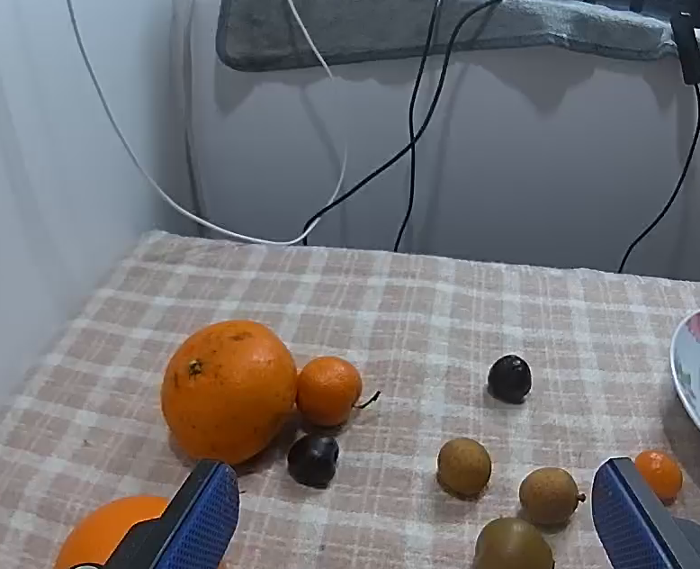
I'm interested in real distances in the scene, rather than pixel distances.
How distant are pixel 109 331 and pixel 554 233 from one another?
444 millimetres

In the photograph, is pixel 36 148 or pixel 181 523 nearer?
pixel 181 523

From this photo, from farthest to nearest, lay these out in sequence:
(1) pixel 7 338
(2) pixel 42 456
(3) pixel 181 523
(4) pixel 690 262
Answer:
(4) pixel 690 262 → (1) pixel 7 338 → (2) pixel 42 456 → (3) pixel 181 523

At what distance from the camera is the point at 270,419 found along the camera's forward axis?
25.3 cm

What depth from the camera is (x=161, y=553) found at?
80 mm

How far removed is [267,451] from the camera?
274 millimetres

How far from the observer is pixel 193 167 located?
582mm

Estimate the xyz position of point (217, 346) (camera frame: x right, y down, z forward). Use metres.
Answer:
(-0.064, 0.029, 0.258)

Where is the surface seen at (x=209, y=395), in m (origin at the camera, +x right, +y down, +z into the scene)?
(-0.065, 0.050, 0.245)

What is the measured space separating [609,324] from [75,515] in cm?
35.2

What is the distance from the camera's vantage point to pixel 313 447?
257 millimetres

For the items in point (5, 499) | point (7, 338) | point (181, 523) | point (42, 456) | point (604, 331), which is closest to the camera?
point (181, 523)

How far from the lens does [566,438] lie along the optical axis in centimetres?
27.5

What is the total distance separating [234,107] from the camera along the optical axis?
1.770 ft

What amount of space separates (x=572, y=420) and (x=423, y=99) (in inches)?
13.50

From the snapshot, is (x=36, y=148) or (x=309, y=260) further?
(x=309, y=260)

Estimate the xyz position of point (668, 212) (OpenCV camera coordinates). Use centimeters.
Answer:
(34.1, -8.3, 52.4)

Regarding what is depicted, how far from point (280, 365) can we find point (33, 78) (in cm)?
25.4

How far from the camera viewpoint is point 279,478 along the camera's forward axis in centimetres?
26.0

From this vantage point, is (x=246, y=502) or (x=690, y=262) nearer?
(x=246, y=502)

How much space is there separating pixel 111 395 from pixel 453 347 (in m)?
0.21

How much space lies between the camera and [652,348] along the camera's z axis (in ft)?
1.09

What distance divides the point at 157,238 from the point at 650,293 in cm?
40.9
